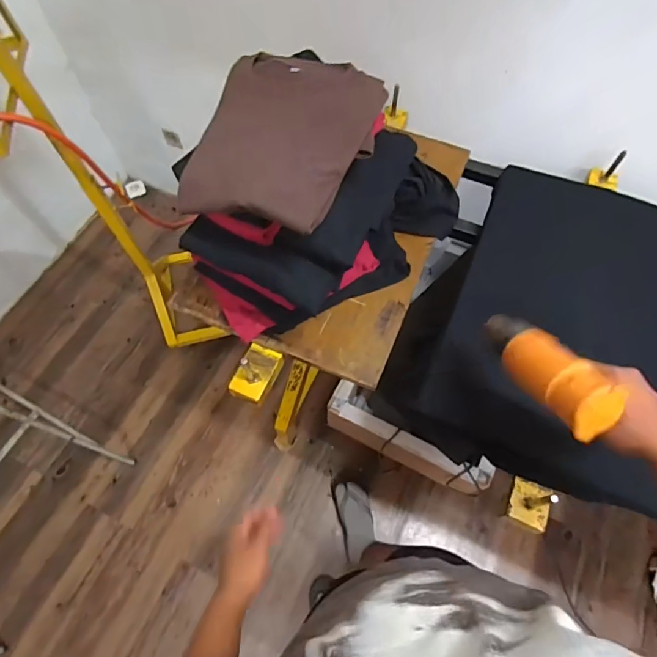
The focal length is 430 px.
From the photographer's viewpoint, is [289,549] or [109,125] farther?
[109,125]

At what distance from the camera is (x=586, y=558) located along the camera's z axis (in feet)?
4.399

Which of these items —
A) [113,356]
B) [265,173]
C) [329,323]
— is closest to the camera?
[265,173]

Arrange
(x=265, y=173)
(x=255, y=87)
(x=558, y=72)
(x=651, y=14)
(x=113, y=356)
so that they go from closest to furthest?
(x=265, y=173), (x=255, y=87), (x=651, y=14), (x=558, y=72), (x=113, y=356)

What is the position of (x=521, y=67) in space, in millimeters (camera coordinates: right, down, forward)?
(495, -669, 1105)

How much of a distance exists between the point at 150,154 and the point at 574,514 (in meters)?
2.300

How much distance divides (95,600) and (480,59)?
1.913 metres

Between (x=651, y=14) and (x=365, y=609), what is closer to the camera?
(x=365, y=609)

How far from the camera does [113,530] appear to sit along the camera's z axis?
137.0 cm

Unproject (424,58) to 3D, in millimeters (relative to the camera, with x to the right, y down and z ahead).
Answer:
(270, -759, 1214)

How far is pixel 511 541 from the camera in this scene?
1.346m

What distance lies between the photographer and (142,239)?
67.64 inches

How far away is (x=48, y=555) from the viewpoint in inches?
54.53

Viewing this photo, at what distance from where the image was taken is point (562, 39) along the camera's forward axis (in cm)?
100.9

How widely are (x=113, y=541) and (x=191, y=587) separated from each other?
291mm

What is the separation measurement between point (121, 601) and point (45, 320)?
43.14 inches

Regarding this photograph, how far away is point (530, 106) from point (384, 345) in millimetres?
864

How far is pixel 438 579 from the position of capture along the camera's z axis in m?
0.418

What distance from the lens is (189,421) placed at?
1547 millimetres

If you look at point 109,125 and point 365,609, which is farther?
point 109,125

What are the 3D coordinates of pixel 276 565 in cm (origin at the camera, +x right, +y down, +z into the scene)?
(-16.6, 76.1, 136.3)

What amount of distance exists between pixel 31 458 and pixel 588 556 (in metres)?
1.905

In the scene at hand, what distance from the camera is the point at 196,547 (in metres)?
1.366
